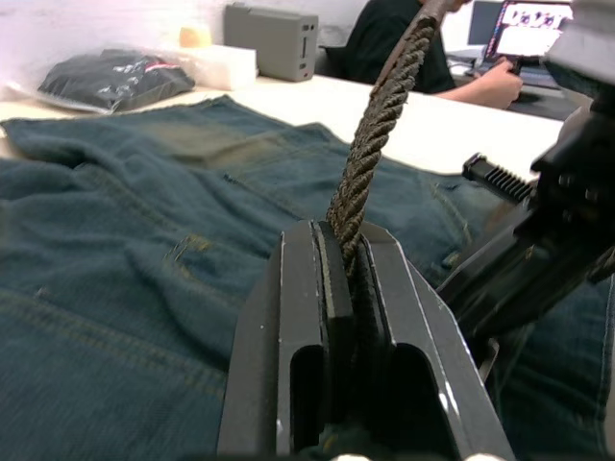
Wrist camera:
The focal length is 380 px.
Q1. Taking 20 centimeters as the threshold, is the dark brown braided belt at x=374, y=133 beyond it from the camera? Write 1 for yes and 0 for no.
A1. 0

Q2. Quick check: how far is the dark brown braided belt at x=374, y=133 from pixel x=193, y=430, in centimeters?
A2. Approximately 12.4 centimeters.

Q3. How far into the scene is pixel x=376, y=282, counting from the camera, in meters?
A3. Roughly 0.065 meters from the viewpoint.

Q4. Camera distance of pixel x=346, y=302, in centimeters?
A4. I'd say 6.4 centimeters.

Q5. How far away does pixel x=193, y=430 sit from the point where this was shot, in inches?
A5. Roughly 5.4 inches.

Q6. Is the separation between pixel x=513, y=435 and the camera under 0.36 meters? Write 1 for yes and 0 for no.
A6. 1

